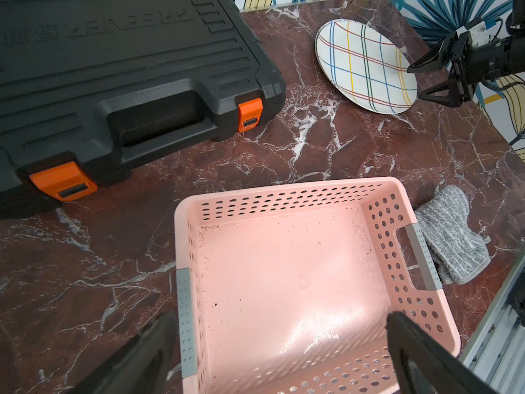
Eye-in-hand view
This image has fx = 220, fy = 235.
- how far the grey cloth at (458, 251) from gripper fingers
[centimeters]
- approx. 40.5 centimetres
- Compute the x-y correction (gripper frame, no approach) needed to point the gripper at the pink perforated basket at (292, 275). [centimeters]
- right: 1.8 centimetres and down: 14.5 centimetres
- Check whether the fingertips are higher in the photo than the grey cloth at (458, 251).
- no
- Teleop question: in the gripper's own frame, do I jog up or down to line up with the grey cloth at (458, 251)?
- down
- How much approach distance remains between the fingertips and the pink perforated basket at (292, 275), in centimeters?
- approx. 16.7 centimetres
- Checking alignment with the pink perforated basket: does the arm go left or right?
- right
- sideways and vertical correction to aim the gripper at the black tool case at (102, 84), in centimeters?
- left: 19.8 centimetres and up: 8.1 centimetres
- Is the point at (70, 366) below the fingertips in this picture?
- yes
